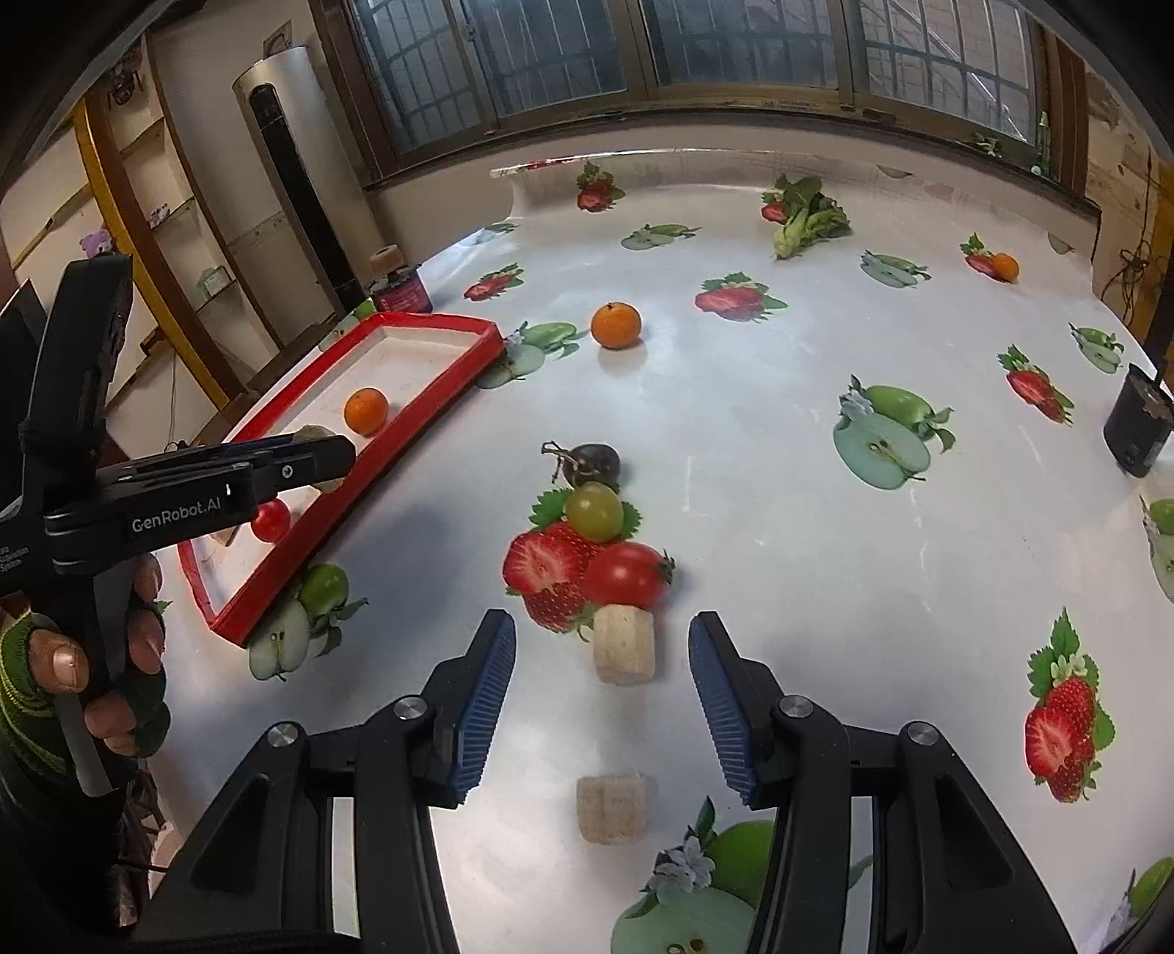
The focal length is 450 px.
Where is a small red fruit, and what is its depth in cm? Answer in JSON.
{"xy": [540, 561], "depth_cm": 21.7}
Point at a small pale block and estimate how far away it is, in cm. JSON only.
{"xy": [609, 803], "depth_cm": 12.6}
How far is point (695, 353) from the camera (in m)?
0.29
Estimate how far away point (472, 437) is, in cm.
28.6
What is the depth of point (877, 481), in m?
0.20
